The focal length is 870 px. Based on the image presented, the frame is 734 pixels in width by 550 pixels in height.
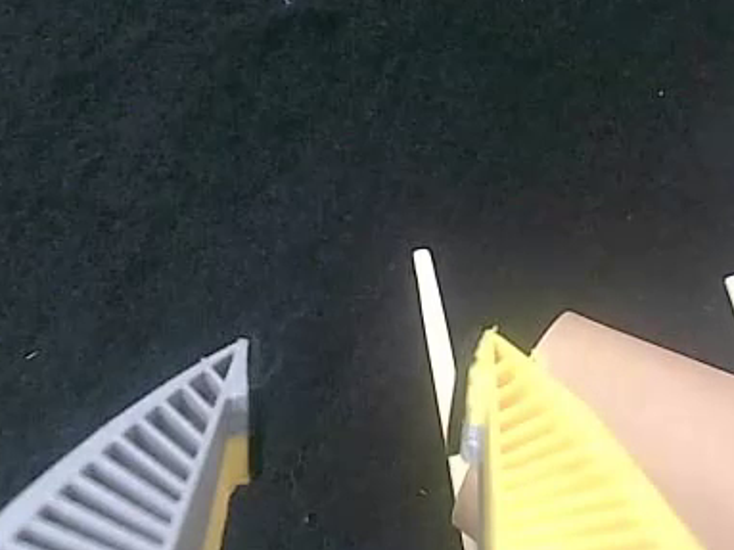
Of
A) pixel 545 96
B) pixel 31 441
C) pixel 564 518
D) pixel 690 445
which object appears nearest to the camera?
pixel 564 518

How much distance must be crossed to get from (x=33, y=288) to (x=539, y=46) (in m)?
0.152

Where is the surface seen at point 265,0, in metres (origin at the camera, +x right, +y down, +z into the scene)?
(-0.029, -0.078, 0.245)

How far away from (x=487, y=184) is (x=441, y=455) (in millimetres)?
72

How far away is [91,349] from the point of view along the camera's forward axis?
21.3cm

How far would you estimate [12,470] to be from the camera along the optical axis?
203mm

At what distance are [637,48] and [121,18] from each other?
14.6 centimetres

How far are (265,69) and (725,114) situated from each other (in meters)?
0.128

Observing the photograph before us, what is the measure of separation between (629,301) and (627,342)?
0.046m

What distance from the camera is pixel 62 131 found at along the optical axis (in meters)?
0.230

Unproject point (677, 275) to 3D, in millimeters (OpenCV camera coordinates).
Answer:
(81, 0, 230)

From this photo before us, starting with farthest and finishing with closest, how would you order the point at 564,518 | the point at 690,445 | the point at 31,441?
the point at 31,441
the point at 690,445
the point at 564,518

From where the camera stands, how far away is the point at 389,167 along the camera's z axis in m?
0.233

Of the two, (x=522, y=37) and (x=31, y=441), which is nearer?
(x=31, y=441)

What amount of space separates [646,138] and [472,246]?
0.059 meters

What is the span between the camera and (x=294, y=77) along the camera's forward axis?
239 millimetres

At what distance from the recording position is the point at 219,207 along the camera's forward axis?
0.742 ft

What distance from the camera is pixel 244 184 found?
0.228 metres

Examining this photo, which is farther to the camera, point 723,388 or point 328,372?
point 328,372

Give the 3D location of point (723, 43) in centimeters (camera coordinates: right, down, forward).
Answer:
(10.2, -6.6, 25.1)

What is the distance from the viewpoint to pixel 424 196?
23.2cm

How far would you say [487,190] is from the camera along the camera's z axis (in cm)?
23.3

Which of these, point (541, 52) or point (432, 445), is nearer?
point (432, 445)
